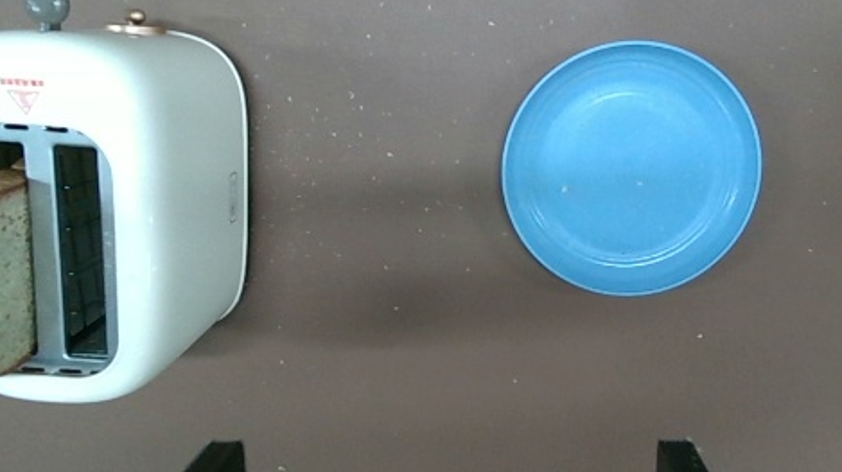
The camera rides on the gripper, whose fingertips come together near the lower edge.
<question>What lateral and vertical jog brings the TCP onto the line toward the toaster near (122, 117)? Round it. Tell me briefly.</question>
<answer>Approximately 20 centimetres left and 8 centimetres up.</answer>
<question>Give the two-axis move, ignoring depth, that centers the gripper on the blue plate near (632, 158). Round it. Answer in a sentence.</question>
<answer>Shift it 12 centimetres right and 5 centimetres up.</answer>
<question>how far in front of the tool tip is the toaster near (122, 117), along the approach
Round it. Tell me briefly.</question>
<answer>Around 23 centimetres forward.</answer>
